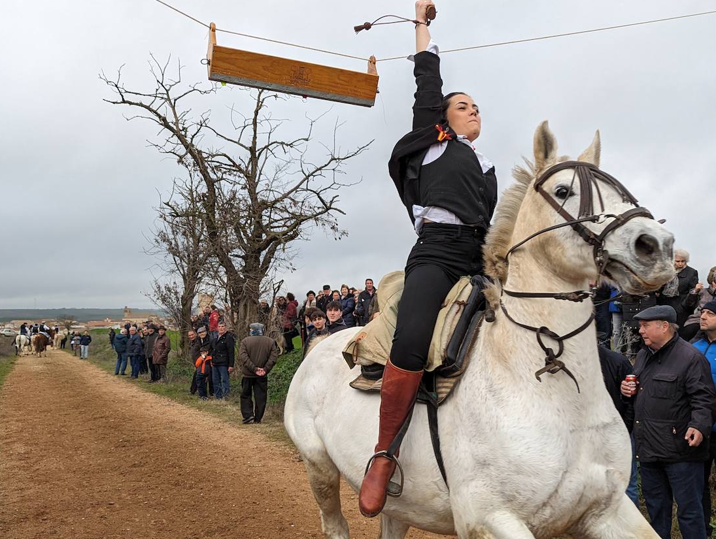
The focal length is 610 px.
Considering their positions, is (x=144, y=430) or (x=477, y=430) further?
(x=144, y=430)

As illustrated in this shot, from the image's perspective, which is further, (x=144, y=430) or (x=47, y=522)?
(x=144, y=430)

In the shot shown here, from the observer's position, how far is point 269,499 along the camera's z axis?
800 cm

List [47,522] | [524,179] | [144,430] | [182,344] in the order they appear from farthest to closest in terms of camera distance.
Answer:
[182,344], [144,430], [47,522], [524,179]

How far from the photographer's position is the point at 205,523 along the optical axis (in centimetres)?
710

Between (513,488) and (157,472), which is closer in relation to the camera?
(513,488)

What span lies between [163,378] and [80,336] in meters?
26.5

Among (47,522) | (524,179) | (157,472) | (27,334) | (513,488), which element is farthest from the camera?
(27,334)

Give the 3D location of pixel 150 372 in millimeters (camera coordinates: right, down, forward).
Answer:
(-9390, 4683, 28100)

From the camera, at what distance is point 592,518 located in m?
2.97

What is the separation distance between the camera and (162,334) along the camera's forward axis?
80.2 ft

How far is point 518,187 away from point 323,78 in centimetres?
423

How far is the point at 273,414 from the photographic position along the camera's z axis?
1423 centimetres

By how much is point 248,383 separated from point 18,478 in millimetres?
5159

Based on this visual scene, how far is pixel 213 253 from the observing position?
20.7m

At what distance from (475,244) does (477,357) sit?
761mm

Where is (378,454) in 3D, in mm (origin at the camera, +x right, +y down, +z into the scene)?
(119, 1039, 3424)

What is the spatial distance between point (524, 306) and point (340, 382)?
175cm

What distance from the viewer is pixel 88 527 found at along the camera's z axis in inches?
278

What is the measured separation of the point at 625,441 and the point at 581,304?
2.37ft

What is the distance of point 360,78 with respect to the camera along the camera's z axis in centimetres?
721

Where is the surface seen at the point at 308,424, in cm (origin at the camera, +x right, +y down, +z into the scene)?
(-39, 123, 483)

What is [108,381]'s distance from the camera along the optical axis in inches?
1025
